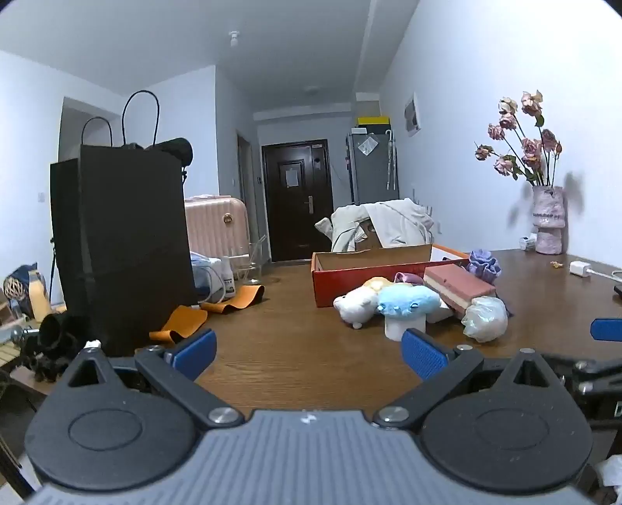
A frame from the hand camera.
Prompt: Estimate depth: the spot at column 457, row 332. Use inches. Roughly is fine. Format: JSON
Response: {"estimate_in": 15}

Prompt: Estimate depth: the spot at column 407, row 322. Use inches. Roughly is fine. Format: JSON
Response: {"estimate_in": 14}

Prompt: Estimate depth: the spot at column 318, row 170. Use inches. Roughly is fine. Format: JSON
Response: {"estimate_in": 195}

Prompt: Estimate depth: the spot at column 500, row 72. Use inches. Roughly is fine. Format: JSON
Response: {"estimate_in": 36}

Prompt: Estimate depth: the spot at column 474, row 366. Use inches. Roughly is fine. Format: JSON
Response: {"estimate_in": 3}

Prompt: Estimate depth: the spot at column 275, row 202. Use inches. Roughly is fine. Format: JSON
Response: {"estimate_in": 200}

